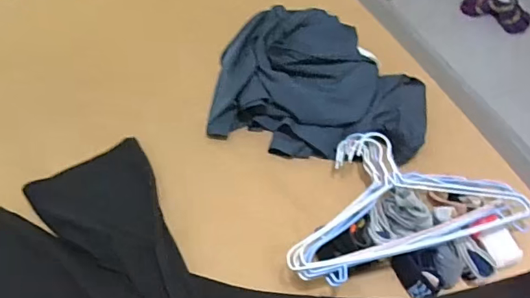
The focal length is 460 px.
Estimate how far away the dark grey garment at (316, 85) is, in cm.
85.1
